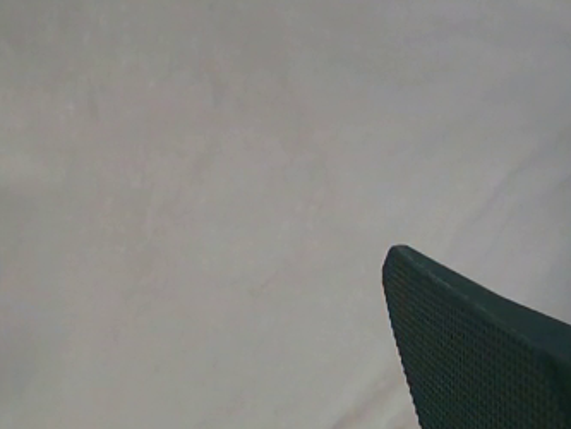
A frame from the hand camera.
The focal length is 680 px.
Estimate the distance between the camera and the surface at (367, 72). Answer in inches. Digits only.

13.8

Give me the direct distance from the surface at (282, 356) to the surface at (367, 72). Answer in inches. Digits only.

6.0

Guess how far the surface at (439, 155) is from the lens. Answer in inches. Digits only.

16.1

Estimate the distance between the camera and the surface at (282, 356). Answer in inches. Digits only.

14.0

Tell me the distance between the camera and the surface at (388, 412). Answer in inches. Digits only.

17.1

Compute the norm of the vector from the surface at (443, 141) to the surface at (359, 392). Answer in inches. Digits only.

6.1

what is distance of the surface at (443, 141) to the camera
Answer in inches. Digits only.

16.1

